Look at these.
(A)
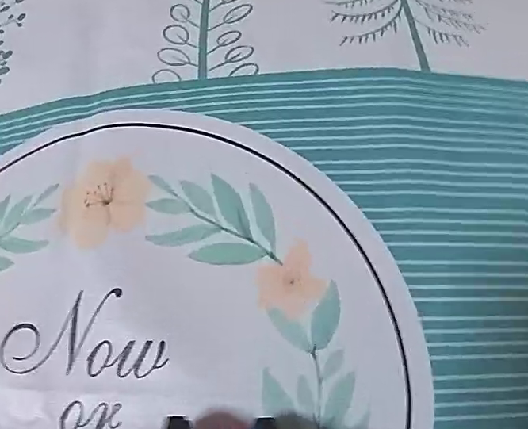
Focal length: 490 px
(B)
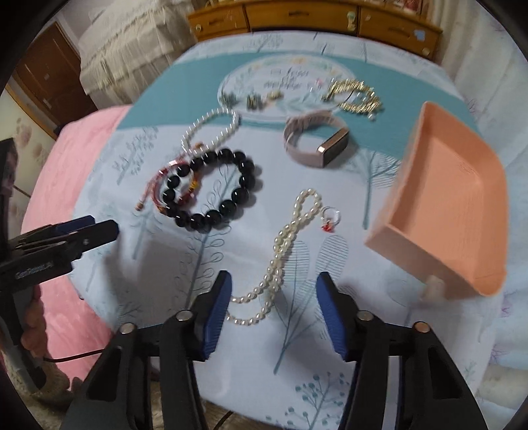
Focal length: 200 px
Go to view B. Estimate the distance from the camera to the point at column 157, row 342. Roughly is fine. 64 millimetres
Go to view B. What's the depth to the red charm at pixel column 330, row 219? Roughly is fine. 165 millimetres
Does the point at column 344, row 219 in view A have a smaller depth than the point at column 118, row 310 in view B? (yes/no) Yes
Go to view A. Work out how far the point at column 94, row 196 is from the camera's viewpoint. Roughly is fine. 158 millimetres
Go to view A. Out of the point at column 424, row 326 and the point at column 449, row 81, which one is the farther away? The point at column 449, row 81
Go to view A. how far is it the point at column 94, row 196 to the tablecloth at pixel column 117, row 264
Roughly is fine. 27 millimetres
